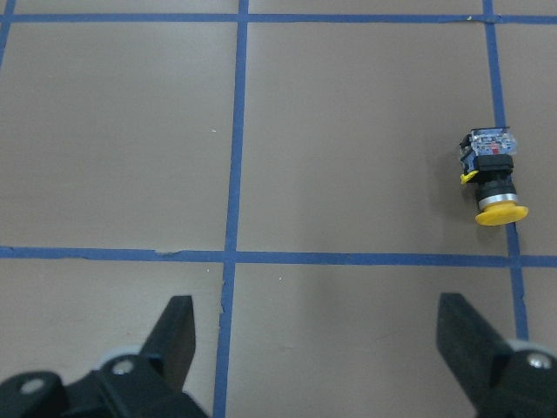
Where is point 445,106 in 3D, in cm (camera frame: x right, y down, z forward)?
(14.7, -9.3, 37.6)

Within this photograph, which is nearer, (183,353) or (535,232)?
(183,353)

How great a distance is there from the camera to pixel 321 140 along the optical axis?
368 mm

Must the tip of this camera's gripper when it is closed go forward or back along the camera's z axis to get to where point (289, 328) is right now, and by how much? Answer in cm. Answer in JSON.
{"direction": "forward", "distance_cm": 17.0}

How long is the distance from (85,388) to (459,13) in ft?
1.444

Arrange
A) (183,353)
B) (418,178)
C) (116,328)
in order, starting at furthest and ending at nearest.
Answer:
(418,178) → (116,328) → (183,353)

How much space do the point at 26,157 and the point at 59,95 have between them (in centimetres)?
6.6

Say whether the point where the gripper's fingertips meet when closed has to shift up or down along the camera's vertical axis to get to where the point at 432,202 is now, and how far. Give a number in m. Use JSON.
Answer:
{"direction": "up", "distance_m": 0.043}

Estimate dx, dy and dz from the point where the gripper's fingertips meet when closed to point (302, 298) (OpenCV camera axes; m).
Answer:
(0.002, 0.036, 0.176)

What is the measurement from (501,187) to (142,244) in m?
0.300

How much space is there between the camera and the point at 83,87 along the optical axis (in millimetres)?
384

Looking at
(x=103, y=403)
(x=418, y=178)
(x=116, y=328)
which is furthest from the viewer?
(x=418, y=178)

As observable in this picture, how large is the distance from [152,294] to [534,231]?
328 millimetres

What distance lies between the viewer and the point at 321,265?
341 mm

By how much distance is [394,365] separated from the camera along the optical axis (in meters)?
0.322

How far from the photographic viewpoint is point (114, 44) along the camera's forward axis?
1.297ft

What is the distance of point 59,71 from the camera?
0.389 m

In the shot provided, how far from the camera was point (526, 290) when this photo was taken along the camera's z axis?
1.099ft

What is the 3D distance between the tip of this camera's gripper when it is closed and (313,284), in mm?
181

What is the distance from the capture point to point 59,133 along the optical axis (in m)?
0.373

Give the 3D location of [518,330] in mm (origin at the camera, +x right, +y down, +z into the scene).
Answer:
(188, 99, 327)

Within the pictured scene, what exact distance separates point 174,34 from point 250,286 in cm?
25.5

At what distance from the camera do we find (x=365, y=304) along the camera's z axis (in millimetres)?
333

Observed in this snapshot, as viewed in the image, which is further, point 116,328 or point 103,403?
point 116,328

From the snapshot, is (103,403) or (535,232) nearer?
(103,403)

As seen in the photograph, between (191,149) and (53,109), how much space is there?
0.138m

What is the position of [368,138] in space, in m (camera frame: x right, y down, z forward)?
(0.075, -0.063, 0.369)
